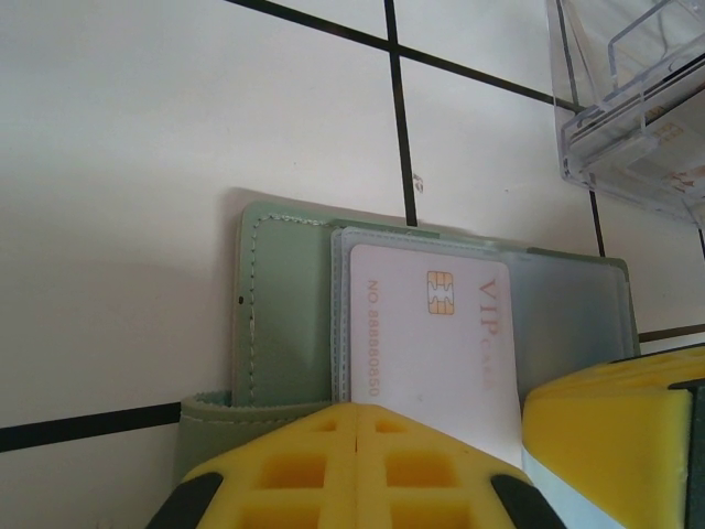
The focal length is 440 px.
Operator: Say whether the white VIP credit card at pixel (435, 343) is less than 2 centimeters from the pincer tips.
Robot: No
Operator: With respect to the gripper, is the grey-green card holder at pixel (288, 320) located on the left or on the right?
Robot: It's left for the grey-green card holder at pixel (288, 320).
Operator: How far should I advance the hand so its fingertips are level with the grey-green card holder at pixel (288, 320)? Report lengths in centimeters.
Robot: 1.6 centimeters forward.
